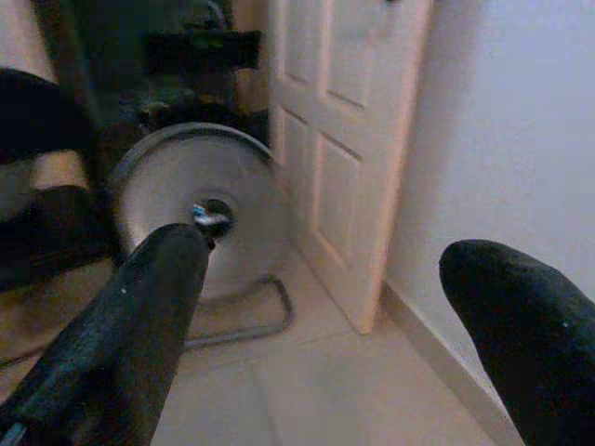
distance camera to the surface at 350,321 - 41 inches
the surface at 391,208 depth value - 33 inches
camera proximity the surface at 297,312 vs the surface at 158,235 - the surface at 158,235
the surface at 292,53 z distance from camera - 43 inches
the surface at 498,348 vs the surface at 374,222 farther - the surface at 374,222
